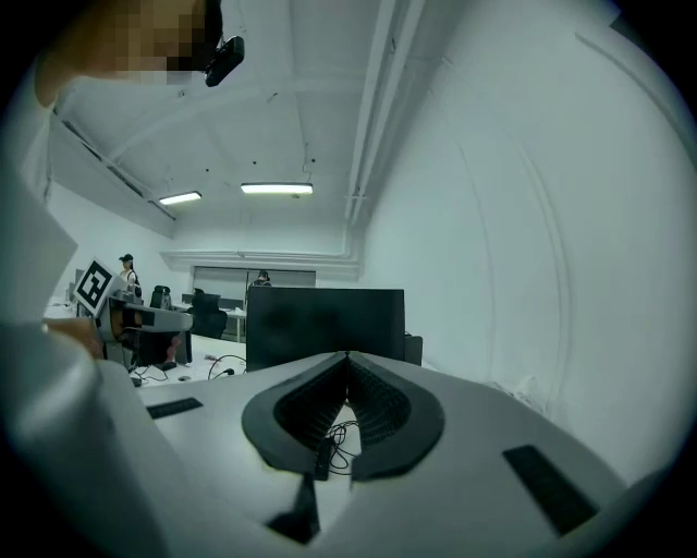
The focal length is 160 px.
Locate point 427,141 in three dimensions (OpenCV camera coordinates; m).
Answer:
(0.626, -1.058, 1.005)

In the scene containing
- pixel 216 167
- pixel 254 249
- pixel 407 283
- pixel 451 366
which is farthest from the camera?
pixel 254 249

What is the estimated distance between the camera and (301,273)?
401.3 cm

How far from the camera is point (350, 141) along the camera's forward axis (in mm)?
2052

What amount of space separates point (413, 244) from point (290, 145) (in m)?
2.409

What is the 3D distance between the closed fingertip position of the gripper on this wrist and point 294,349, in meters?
0.553

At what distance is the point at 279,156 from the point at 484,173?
292.6 centimetres

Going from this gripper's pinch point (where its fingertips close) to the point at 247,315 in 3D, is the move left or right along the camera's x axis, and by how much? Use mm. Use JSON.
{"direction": "left", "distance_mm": 382}

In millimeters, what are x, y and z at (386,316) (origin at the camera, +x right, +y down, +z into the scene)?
(149, 158, 622)

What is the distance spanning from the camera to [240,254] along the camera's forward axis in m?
3.327

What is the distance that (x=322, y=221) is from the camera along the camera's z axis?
3.715 meters

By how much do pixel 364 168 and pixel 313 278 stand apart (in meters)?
2.764

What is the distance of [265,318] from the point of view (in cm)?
58.1

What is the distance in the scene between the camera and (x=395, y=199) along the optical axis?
1807 mm

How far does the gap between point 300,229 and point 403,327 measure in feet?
11.730

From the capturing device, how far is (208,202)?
323.7 cm

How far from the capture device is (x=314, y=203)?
3625mm

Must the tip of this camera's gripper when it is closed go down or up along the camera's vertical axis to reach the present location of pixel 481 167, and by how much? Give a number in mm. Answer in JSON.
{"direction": "up", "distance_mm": 569}

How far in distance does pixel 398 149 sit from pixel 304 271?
10.597 feet

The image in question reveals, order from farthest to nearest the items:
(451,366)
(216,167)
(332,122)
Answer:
(216,167) > (332,122) > (451,366)

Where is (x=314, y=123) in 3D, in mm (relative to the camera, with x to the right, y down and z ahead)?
(-456, -2076, 1750)

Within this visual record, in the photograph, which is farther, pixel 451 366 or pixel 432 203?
pixel 432 203

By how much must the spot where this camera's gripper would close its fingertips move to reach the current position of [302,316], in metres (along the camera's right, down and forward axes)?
(-0.163, 0.099, 0.489)

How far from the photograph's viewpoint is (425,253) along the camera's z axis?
1177 millimetres

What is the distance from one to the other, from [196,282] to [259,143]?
4.105 meters

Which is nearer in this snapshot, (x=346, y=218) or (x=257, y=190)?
(x=257, y=190)

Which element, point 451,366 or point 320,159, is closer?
point 451,366
